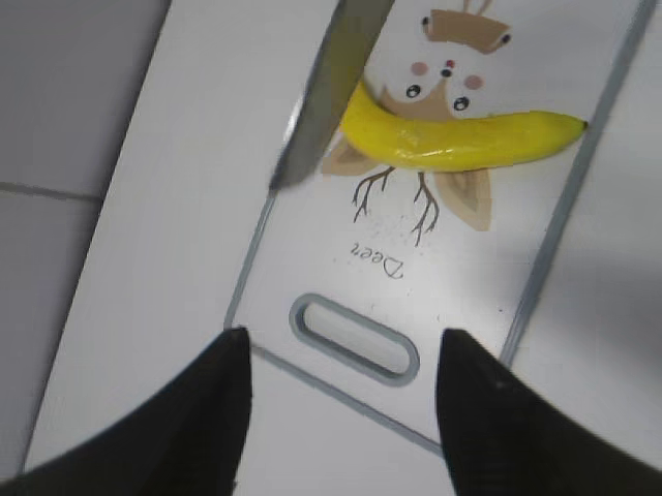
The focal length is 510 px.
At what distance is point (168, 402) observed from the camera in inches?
3.34

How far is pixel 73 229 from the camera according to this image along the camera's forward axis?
0.507 m

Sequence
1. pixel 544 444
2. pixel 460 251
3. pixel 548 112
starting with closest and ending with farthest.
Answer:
pixel 544 444, pixel 548 112, pixel 460 251

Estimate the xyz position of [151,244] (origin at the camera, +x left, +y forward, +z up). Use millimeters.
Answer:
(173, 484, -12)

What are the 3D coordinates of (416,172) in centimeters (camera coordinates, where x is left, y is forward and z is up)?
(-6.2, 38.3, 4.5)

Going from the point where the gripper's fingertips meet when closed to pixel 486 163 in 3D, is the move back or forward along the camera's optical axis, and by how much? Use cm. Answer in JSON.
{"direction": "forward", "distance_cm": 22.7}

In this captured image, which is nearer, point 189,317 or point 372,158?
point 372,158

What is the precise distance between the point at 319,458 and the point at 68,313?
0.981 feet

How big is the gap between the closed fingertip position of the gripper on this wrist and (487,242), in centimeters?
26.4

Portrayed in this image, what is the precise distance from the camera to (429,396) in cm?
37.0

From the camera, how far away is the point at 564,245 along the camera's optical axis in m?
0.347

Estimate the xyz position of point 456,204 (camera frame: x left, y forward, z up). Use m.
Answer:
(-0.089, 0.370, 0.021)

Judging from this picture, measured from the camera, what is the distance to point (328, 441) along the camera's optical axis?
0.404 m

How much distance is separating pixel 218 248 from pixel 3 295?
201mm

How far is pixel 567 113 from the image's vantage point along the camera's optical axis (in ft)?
1.138

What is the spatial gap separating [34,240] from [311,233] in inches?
10.46

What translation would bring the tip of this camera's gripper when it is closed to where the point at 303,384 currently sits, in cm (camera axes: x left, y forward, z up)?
(2.7, 29.5, -9.2)

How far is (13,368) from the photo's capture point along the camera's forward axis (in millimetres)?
496

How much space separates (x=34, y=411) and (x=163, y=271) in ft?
0.718

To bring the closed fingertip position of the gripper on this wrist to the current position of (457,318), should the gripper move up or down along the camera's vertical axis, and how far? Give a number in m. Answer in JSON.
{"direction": "down", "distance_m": 0.030}

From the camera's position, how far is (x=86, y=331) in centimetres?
51.0

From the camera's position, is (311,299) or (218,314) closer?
(311,299)

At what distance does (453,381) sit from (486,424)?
0.019 metres

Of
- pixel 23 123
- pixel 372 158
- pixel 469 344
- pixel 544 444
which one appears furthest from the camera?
pixel 23 123

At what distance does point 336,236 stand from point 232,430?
0.304m

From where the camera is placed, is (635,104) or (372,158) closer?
(635,104)

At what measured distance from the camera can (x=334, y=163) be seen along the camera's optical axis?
16.12 inches
